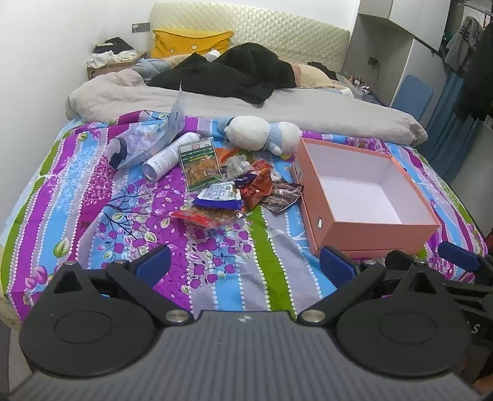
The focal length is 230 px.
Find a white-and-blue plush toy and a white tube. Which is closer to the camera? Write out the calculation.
White-and-blue plush toy: at (262, 132), depth: about 65.9 cm
White tube: at (171, 155), depth: about 58.3 cm
Depths: 58.3 < 65.9
Closer: white tube
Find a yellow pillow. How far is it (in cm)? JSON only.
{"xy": [188, 42], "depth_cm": 150.8}
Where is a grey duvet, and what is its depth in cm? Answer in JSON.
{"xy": [215, 98], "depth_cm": 87.0}
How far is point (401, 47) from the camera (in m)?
1.457
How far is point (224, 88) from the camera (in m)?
0.878
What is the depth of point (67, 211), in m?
0.428
